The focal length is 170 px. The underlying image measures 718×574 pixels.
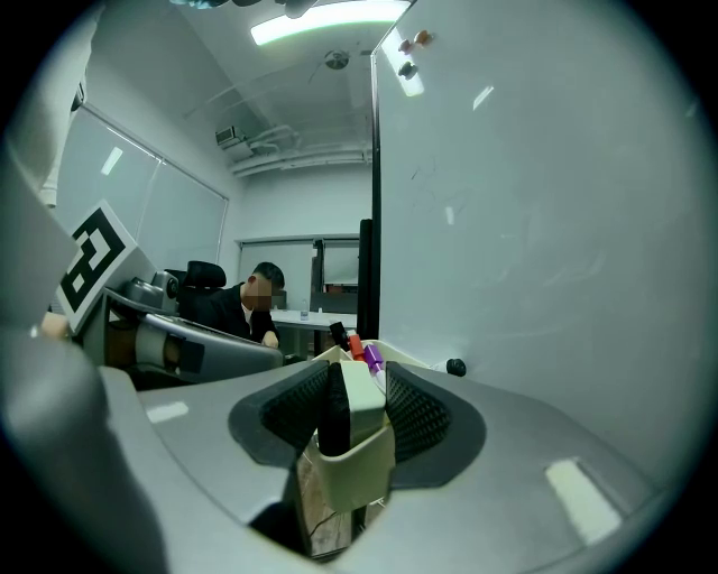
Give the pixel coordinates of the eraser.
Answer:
(361, 403)

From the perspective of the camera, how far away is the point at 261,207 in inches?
89.06

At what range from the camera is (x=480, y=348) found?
92 mm

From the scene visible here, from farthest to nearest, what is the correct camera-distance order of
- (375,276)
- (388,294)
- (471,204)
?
(375,276) → (388,294) → (471,204)

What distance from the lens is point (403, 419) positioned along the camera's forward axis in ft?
0.25

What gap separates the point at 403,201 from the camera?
177mm

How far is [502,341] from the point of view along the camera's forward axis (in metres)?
0.08

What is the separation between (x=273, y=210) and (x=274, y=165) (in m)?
0.65

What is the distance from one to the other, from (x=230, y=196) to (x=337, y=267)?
79.09 inches

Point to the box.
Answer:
(366, 477)

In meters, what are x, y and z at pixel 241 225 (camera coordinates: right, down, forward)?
(-1.846, -0.888, 2.291)

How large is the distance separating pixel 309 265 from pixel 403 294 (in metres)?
2.27

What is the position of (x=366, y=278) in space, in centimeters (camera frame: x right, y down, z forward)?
(1.0, -0.5, 23.2)

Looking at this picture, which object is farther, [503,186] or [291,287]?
[291,287]

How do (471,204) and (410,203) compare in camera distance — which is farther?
(410,203)

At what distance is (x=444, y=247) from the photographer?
0.13 metres

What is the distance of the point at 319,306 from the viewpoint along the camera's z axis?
207.2cm

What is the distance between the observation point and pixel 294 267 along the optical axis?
2323mm

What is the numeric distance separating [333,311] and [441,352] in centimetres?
198.3
